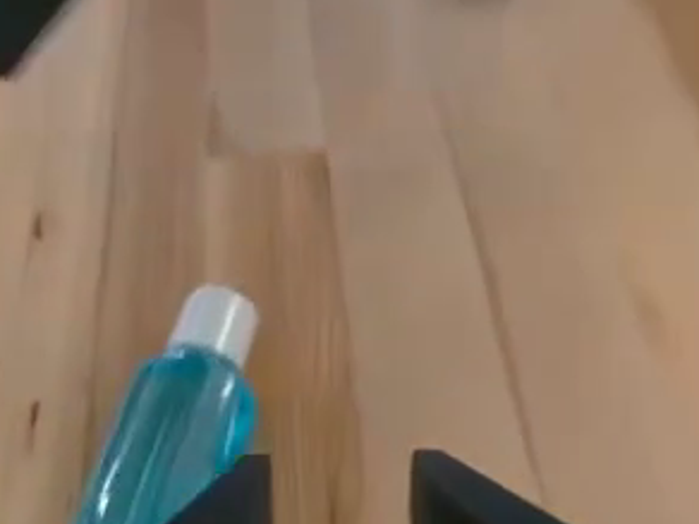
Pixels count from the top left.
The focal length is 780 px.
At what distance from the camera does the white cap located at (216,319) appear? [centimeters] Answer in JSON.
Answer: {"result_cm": 21.6}
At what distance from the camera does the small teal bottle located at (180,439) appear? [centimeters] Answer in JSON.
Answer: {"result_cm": 19.9}
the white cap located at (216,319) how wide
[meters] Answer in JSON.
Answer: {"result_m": 0.021}
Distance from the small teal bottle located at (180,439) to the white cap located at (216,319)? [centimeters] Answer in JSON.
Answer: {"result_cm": 3.7}
